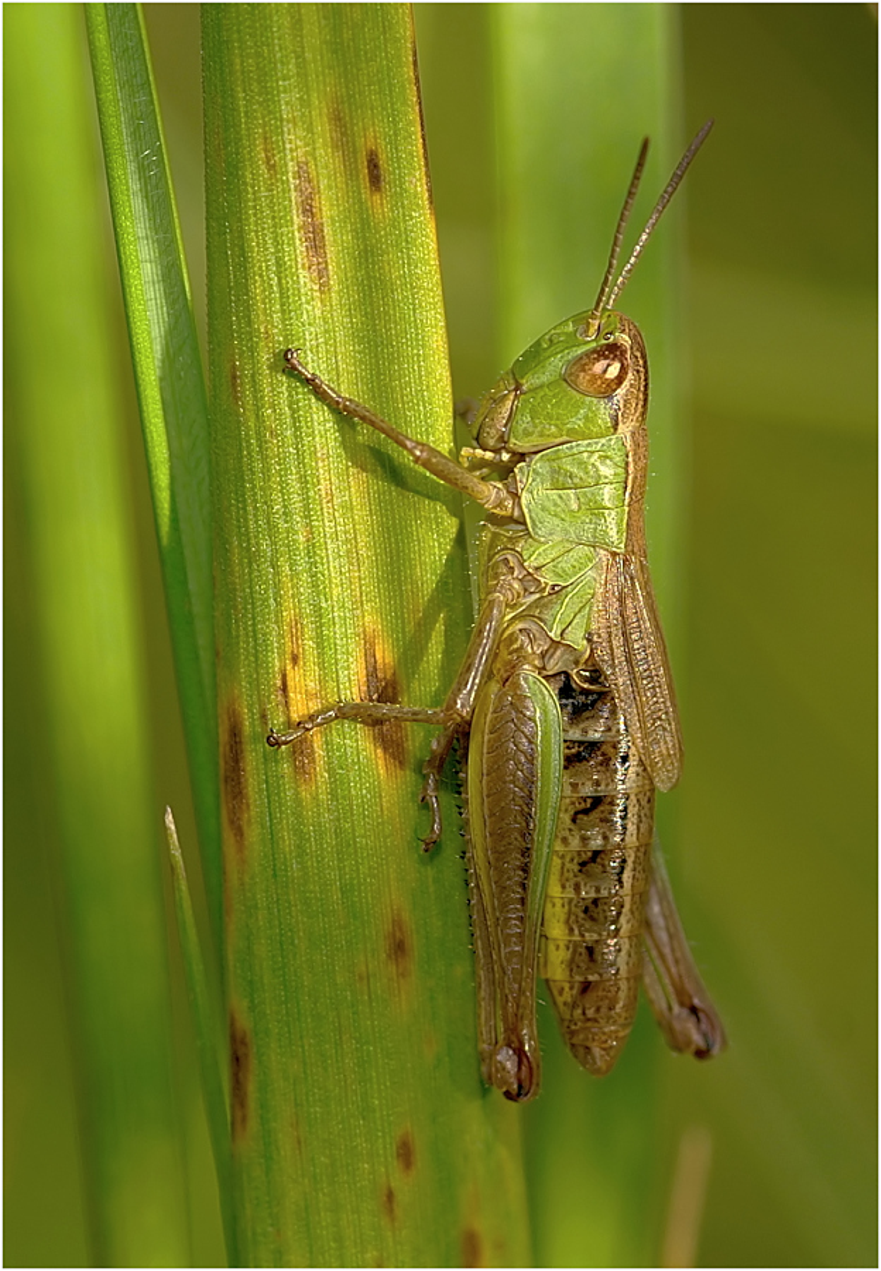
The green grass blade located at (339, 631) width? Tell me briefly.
The real width of the green grass blade located at (339, 631) is roughly 0.5 centimeters.
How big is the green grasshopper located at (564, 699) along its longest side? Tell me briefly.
The maximum extent of the green grasshopper located at (564, 699) is roughly 2.2 centimeters.
